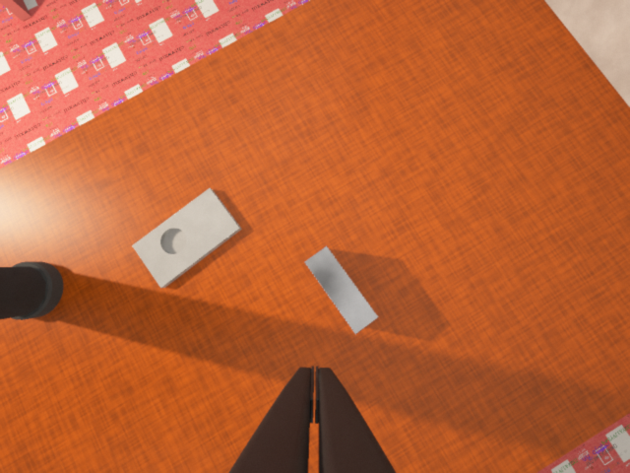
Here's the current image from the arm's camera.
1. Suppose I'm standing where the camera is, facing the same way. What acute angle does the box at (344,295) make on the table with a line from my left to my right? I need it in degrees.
54 degrees
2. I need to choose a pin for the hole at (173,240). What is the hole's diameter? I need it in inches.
1.7 inches
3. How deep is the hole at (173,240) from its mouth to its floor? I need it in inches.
0.3 inches
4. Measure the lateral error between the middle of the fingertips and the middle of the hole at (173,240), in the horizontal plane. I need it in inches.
9.7 inches
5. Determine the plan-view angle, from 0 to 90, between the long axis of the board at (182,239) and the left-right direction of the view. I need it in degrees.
38 degrees
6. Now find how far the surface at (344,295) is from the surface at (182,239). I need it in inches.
10.8 inches
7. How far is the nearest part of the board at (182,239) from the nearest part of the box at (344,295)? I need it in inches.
4.7 inches
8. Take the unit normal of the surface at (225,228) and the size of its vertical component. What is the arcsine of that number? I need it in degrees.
90 degrees
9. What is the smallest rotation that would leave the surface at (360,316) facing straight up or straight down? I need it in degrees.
0 degrees
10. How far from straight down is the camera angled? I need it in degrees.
6 degrees
